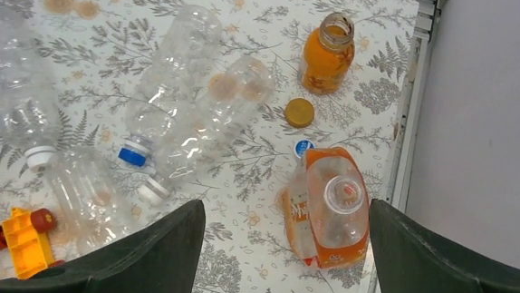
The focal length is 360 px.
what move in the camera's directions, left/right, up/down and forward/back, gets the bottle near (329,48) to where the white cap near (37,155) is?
left: 0.331m, down: 0.124m and back: 0.012m
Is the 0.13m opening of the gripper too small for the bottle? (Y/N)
N
